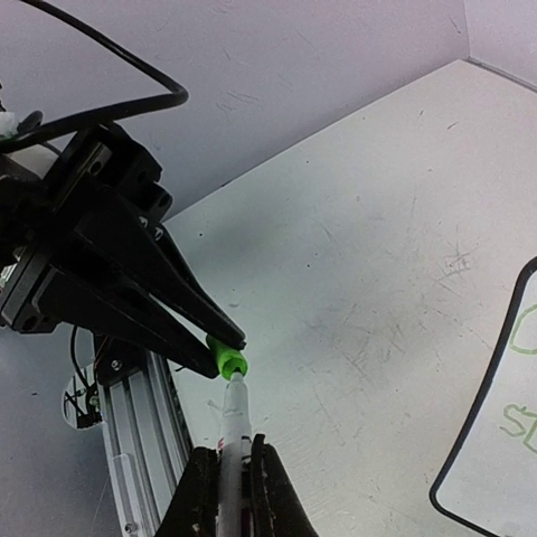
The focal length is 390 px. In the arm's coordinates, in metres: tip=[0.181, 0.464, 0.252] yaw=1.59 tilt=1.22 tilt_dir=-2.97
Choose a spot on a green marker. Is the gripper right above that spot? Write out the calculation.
Green marker: pixel (231, 360)
Where the gripper would land: (352, 517)
Error right in the picture ~ -0.011 m
Error up in the picture ~ 0.045 m
Picture right, in the arm's axes = (cos(yaw), sin(yaw)) = (cos(1.59), sin(1.59)) = (-0.019, 1.000)
Picture up, in the arm's axes = (-sin(yaw), cos(yaw)) = (-1.000, -0.019)
Move = error right * picture right + error up * picture up = -0.011 * (-0.019, 1.000) + 0.045 * (-1.000, -0.019) = (-0.045, -0.012) m
Target = tip + move = (0.181, 0.464) + (-0.045, -0.012) = (0.136, 0.452) m
Distance to move = sqrt((-0.045)**2 + (-0.012)**2) = 0.047 m
Lined up (within 0.02 m)? 0.047 >= 0.02, so no
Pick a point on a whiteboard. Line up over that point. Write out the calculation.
Whiteboard: pixel (519, 474)
Where the gripper would land: (352, 517)
Error right in the picture ~ 0.121 m
Error up in the picture ~ -0.006 m (as if seen from straight overhead; perspective puts the point's pixel above the landing spot)
Picture right, in the arm's axes = (cos(yaw), sin(yaw)) = (cos(1.59), sin(1.59)) = (-0.019, 1.000)
Picture up, in the arm's axes = (-sin(yaw), cos(yaw)) = (-1.000, -0.019)
Move = error right * picture right + error up * picture up = 0.121 * (-0.019, 1.000) + (-0.006) * (-1.000, -0.019) = (0.004, 0.121) m
Target = tip + move = (0.181, 0.464) + (0.004, 0.121) = (0.185, 0.585) m
Distance to move = sqrt(0.004**2 + 0.121**2) = 0.121 m
Lined up already (within 0.02 m)? 0.121 >= 0.02, so no
